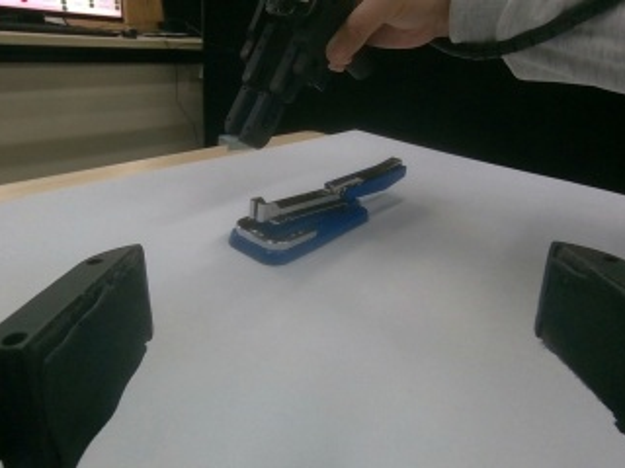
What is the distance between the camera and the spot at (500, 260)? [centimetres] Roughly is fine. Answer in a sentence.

In this image, the depth of the spot at (500, 260) is roughly 35 cm.

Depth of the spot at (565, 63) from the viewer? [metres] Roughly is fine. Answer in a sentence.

Seen from the camera, the spot at (565, 63) lies at a depth of 0.29 m.

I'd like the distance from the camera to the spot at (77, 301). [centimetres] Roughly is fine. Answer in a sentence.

Seen from the camera, the spot at (77, 301) lies at a depth of 7 cm.

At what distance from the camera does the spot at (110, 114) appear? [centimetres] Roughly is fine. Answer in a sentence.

The depth of the spot at (110, 114) is 156 cm.

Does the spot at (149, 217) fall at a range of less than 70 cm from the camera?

yes

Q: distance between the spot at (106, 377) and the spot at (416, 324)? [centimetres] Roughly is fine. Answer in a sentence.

The real-world distance between the spot at (106, 377) and the spot at (416, 324) is approximately 21 cm.

